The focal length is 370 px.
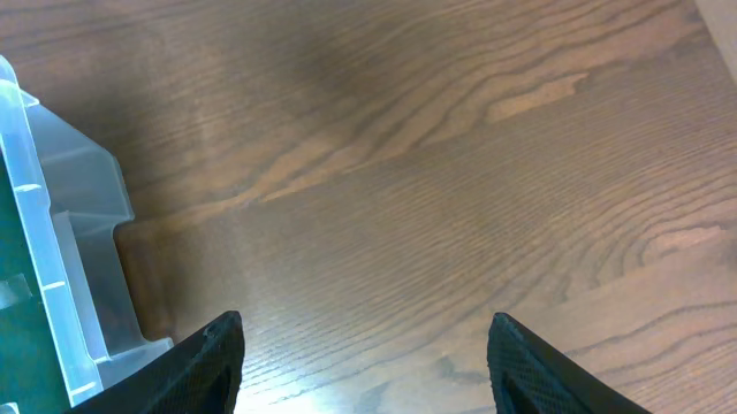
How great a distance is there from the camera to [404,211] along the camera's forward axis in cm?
33.7

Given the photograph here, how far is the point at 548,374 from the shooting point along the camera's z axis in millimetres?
69

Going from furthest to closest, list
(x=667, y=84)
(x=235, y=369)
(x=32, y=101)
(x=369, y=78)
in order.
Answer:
(x=667, y=84) → (x=369, y=78) → (x=32, y=101) → (x=235, y=369)

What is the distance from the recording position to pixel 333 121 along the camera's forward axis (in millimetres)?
341

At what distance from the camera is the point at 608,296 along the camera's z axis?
0.347 metres

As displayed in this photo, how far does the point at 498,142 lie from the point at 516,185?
4.5cm

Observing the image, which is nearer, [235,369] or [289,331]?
[235,369]

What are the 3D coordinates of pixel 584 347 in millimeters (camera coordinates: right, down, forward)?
(200, 130, 338)

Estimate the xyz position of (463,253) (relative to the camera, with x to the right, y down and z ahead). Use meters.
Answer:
(0.089, 0.044, 0.338)

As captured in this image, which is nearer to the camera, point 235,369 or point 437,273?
point 235,369

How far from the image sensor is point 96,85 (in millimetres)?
323

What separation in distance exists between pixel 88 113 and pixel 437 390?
385 millimetres

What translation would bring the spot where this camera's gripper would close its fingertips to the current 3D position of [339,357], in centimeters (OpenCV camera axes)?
(-2.2, 9.4, 22.1)

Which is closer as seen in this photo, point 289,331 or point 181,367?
point 181,367

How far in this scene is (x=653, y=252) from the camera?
35.7cm

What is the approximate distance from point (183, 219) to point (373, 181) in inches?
6.57

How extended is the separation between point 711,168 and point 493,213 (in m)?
0.238

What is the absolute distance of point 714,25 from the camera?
0.397 meters

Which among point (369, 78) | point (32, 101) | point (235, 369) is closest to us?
point (235, 369)

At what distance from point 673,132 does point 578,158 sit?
4.33 inches

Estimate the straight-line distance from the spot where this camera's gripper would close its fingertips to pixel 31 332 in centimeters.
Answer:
18.7

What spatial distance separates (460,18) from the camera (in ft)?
1.207

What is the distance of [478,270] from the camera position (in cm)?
33.7

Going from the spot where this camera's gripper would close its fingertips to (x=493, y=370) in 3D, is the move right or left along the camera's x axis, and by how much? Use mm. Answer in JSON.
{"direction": "right", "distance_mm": 34}

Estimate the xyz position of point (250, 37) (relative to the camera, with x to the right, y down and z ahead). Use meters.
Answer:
(-0.106, -0.155, 0.343)

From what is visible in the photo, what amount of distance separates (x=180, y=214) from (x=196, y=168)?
1.65 inches

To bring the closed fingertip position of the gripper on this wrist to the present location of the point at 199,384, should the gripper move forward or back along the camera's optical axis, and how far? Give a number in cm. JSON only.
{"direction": "back", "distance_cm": 1.9}
